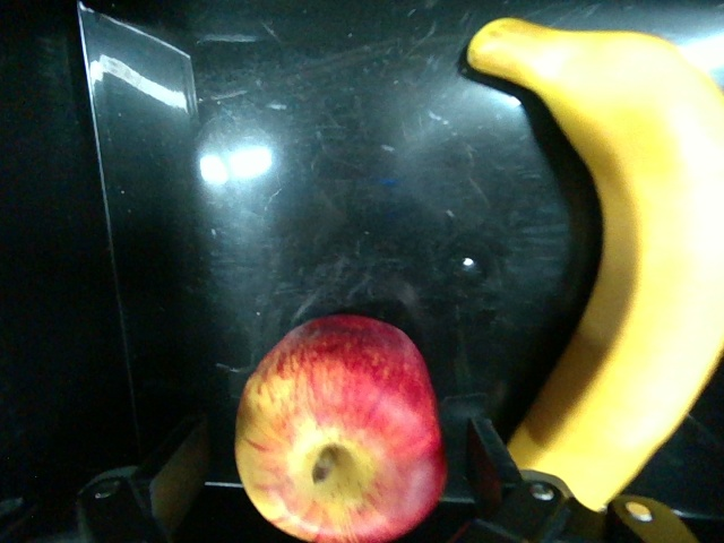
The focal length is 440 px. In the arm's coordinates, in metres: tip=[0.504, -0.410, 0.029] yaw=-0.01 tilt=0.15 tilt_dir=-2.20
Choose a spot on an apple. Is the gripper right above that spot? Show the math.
Apple: pixel (339, 429)
Going straight down, the gripper lands at: (338, 442)
Offset right in the picture ≈ 0.007 m
Offset up in the picture ≈ 0.027 m
Picture right, in the arm's axes = (cos(yaw), sin(yaw)) = (cos(-0.01), sin(-0.01)) = (1.000, -0.010)
Picture up, in the arm's axes = (-sin(yaw), cos(yaw)) = (0.010, 1.000)
Move = offset right × picture right + offset up × picture up = 0.007 × (1.000, -0.010) + 0.027 × (0.010, 1.000) = (0.007, 0.027) m
Target = tip + move = (0.504, -0.410) + (0.007, 0.027) = (0.511, -0.383) m
Length of the move = √(0.007² + 0.027²) = 0.028 m
Lined up (within 0.02 m)? 0.028 ≥ 0.02, so no
